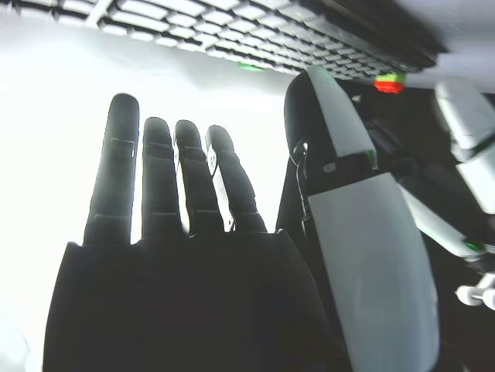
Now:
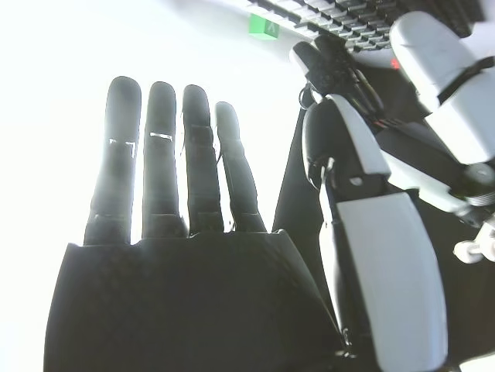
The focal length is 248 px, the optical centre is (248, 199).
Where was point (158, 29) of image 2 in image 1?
[155, 67]
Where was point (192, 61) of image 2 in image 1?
[188, 93]
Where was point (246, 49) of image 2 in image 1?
[238, 78]
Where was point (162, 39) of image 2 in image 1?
[159, 76]
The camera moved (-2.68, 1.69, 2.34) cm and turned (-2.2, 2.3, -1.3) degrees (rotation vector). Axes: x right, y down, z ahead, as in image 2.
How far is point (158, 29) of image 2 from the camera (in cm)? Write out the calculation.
Same point in image 1: (155, 67)
Lens distortion: too large to triangulate
Depth ≈ 32.3 cm
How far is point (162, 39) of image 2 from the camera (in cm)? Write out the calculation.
Same point in image 1: (159, 76)
Lens distortion: too large to triangulate
Depth ≈ 33.3 cm
